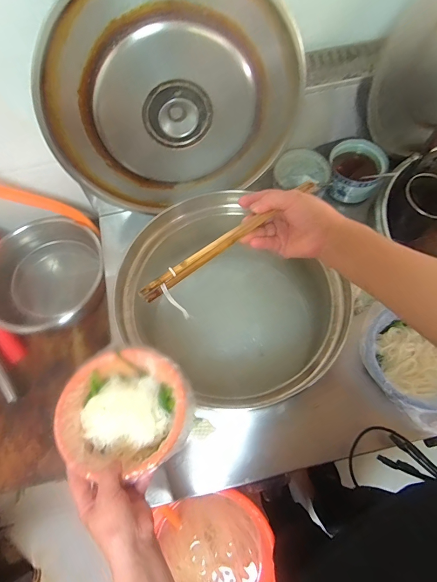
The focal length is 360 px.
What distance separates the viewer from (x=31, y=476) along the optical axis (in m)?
0.750

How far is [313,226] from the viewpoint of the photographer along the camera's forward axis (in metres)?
0.431

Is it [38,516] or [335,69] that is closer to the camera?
[335,69]

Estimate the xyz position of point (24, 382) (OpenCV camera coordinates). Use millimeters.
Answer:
(-445, 210, 821)

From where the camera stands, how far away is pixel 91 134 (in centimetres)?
64.4

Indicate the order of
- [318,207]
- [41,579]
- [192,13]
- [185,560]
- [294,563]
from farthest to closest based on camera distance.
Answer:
[41,579], [185,560], [294,563], [192,13], [318,207]

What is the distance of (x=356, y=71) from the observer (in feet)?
2.194

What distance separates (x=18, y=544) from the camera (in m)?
1.291

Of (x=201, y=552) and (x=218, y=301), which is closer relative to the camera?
(x=218, y=301)

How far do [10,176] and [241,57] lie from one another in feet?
1.861

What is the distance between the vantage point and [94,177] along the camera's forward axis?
69.7cm

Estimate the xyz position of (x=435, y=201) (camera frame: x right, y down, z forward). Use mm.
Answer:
(516, -212, 851)

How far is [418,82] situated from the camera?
73.7cm

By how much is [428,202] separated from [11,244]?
0.998 metres

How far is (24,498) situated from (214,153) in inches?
55.96

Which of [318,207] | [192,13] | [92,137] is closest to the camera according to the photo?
[318,207]

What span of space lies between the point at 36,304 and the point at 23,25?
1.931 feet

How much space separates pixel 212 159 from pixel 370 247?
42.0 cm

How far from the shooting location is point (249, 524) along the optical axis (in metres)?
1.150

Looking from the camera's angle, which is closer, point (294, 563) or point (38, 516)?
point (294, 563)

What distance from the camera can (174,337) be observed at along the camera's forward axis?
85.3 cm

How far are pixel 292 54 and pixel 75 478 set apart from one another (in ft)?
2.318

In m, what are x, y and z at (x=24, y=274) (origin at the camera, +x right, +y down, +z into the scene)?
(-0.464, -0.039, 0.858)
